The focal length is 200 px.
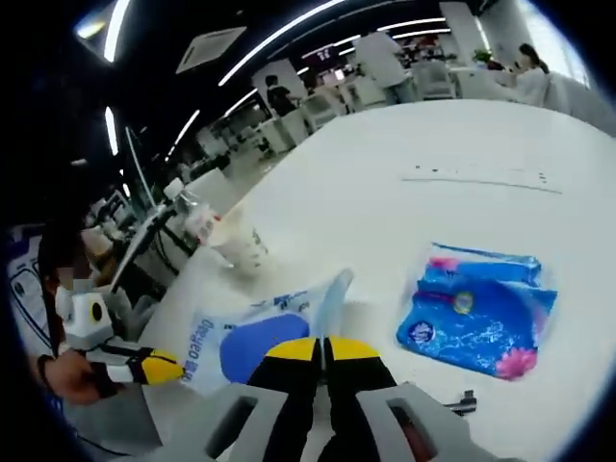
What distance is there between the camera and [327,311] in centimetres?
13.0

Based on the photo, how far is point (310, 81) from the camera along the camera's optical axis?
2.290 meters

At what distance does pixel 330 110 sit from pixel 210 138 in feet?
10.965

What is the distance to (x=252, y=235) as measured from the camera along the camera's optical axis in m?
0.265

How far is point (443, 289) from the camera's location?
0.452 feet

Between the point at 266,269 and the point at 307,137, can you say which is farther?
the point at 307,137

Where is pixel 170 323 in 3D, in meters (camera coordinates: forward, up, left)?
(0.308, -0.170, 0.295)

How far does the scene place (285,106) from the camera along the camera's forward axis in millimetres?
2648

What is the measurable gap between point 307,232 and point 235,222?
109mm

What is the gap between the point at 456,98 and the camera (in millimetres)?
1663

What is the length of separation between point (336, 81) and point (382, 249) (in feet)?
11.038

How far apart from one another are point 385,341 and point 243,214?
226 mm

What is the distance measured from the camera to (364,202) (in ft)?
0.982

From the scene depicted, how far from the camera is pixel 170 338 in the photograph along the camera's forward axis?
27.8 centimetres

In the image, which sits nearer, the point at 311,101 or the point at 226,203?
the point at 226,203

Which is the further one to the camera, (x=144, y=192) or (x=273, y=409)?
(x=144, y=192)

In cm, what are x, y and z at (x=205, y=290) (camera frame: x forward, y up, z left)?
(32.8, -9.3, 20.5)

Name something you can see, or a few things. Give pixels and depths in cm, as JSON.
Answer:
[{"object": "blue tissue pack", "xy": [481, 308], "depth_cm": 11.7}, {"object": "package", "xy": [252, 343], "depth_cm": 16.0}]
